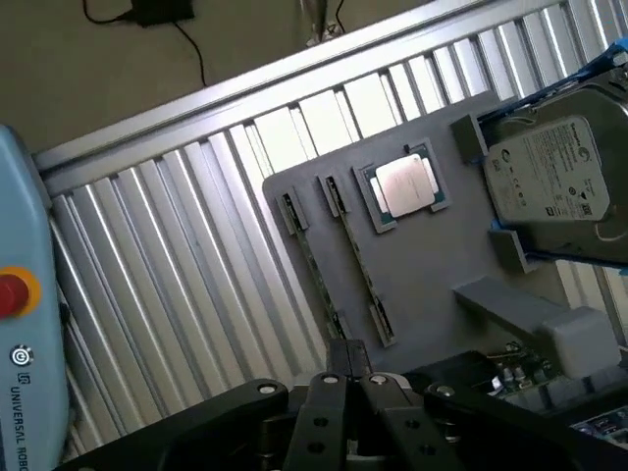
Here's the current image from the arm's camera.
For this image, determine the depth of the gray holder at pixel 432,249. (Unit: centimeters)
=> Depth: 32.1 cm.
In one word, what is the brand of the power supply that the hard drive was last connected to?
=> Unknown
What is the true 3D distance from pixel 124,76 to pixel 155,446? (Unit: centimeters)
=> About 128.6 cm, straight-line.
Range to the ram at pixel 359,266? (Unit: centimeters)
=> Maybe 32.1 cm.
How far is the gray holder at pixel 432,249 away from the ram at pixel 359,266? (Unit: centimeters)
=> Looks like 6.2 cm.
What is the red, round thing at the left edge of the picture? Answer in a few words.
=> An emergency stop button
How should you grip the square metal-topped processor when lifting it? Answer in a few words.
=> Gently, by its edges
